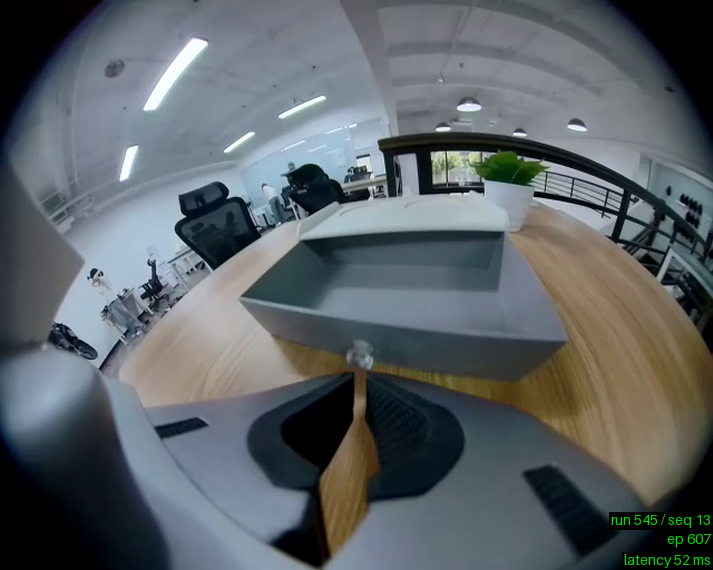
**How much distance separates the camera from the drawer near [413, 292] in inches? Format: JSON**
{"answer_in": 7.1}

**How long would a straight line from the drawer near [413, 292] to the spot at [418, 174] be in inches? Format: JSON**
{"answer_in": 27.2}

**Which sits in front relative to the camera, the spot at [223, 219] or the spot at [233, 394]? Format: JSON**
{"answer": "spot at [233, 394]"}

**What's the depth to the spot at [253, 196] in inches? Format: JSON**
{"answer_in": 177.4}

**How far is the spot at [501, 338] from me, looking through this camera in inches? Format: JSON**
{"answer_in": 3.2}

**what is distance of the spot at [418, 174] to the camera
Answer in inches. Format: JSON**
{"answer_in": 24.3}

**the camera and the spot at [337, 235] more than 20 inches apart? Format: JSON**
{"answer": false}

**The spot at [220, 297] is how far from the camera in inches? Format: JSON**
{"answer_in": 10.9}

